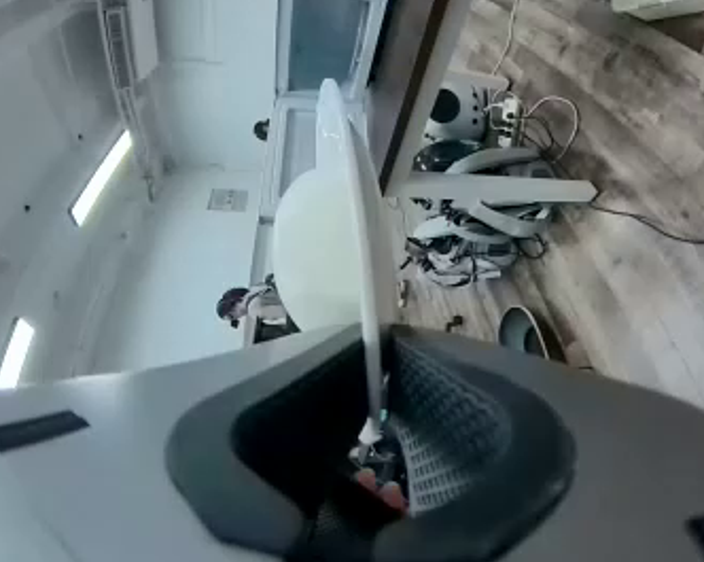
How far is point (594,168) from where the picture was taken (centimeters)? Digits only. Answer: 85.2
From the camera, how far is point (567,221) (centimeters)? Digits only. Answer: 101.7
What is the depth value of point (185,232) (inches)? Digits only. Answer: 163.9
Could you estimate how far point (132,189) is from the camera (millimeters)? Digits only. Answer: 3909
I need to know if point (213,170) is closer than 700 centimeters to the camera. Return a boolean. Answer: true
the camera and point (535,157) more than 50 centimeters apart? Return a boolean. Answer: true
